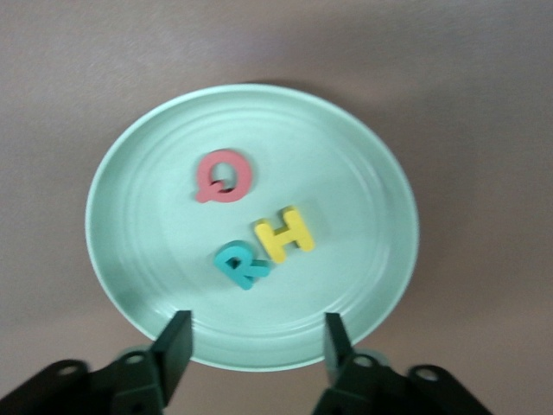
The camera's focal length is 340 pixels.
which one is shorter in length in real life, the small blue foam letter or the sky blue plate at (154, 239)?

the small blue foam letter

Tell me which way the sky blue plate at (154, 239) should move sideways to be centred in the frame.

right

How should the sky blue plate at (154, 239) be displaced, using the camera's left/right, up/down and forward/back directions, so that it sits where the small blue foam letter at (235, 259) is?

right: 2.1 inches / down: 0.5 inches / forward: 0.1 inches

